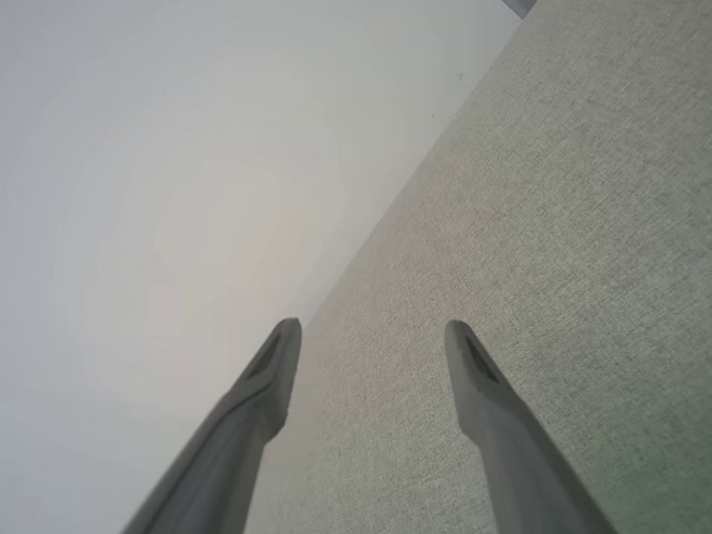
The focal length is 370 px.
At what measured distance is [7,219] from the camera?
0.641 m

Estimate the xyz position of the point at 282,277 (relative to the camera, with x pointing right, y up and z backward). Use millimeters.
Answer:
(-148, -21, -745)

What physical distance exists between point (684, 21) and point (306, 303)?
0.700 metres

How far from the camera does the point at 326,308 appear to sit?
45.4 centimetres

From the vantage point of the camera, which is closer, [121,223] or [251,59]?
[251,59]

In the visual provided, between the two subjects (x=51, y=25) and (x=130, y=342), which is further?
(x=130, y=342)

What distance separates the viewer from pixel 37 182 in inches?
24.14

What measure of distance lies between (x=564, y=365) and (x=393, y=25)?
0.525 m

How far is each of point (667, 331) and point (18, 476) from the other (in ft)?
3.836

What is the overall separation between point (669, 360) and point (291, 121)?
0.573 meters

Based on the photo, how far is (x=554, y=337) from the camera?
154 mm

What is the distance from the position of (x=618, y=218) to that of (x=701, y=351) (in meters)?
0.064

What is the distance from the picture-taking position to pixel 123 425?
2.876 feet

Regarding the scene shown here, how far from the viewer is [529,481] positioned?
5.8 centimetres

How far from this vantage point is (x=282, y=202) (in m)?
0.657

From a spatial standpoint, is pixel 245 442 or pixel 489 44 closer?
pixel 245 442

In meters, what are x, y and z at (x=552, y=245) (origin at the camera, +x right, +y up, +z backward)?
(0.096, 0.010, -0.175)

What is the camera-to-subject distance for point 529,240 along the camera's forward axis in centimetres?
18.9

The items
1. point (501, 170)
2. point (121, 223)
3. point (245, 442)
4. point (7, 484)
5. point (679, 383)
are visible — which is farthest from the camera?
point (7, 484)

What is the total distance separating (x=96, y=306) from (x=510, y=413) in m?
0.889

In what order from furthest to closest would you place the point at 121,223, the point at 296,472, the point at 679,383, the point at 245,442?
the point at 121,223 → the point at 296,472 → the point at 679,383 → the point at 245,442

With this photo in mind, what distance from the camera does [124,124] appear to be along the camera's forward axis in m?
0.573

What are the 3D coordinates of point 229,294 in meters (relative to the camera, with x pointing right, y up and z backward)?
(-0.259, -0.057, -0.753)
